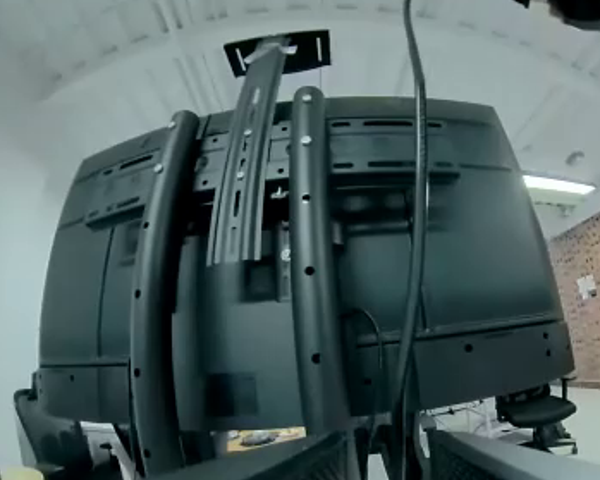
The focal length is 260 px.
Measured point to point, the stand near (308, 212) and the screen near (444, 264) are two hundred thirty-five millimetres apart.
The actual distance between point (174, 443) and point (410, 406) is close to two hundred ninety-eight millimetres.
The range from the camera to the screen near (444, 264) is three hundred sixty-nine millimetres.
